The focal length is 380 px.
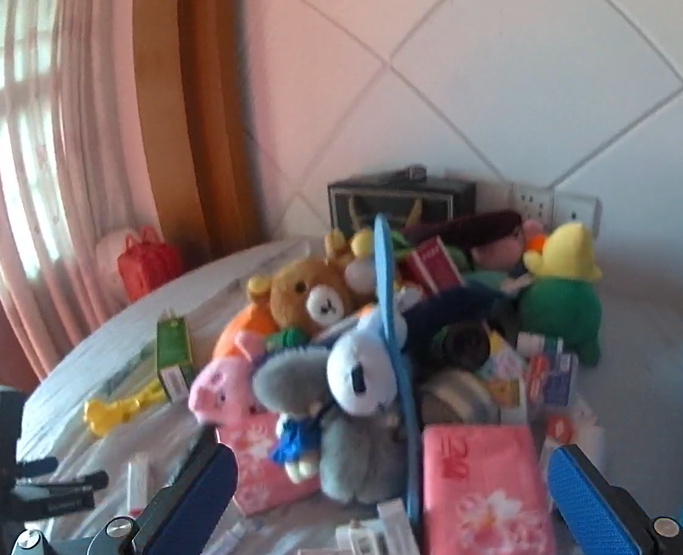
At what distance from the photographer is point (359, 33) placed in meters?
0.725

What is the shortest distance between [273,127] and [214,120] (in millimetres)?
164

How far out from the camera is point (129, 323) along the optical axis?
0.729 metres

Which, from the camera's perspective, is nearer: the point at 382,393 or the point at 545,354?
the point at 382,393

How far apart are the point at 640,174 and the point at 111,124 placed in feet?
6.444

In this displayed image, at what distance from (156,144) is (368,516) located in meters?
1.175

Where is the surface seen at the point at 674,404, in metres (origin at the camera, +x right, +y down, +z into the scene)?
(0.430, 0.148, 0.326)

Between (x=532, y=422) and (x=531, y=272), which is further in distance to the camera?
(x=531, y=272)

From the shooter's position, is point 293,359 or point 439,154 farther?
point 439,154

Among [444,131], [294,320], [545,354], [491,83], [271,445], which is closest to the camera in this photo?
[271,445]

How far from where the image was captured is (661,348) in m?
0.429

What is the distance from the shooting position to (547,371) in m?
0.363

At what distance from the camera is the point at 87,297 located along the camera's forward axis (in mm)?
1436

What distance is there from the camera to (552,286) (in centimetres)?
44.5

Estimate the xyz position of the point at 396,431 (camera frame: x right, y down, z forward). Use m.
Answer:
(0.045, 0.129, 0.297)

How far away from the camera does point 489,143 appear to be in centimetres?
67.0

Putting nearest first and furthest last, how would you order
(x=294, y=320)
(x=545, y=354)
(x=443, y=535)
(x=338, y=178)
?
1. (x=443, y=535)
2. (x=545, y=354)
3. (x=294, y=320)
4. (x=338, y=178)

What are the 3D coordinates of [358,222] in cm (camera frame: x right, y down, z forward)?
(3.1, -11.1, 75.0)

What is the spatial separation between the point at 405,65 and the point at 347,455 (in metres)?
0.740

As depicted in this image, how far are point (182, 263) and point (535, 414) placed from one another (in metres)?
1.009

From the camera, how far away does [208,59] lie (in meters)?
0.855

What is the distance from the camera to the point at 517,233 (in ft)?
1.762

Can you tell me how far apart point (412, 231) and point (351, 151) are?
15.89 inches
